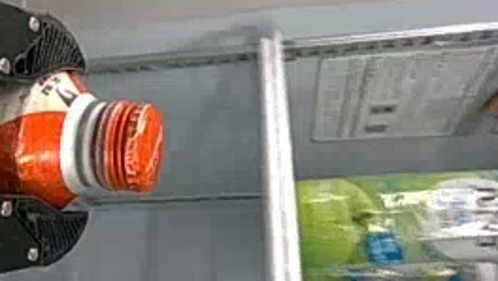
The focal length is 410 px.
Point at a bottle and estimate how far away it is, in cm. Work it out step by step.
Location: (485, 215)
Endpoints: (450, 175), (456, 261)
Apparent span = √((456 − 450)² + (261 − 175)²) = 86 px
Physical span ≈ 4.8 cm
Depth = focal length × physical span ÷ apparent span = 410 × 4.8 ÷ 86 = 22.9 cm
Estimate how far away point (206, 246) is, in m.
0.571
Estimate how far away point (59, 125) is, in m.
0.153
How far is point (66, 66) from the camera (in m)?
0.168
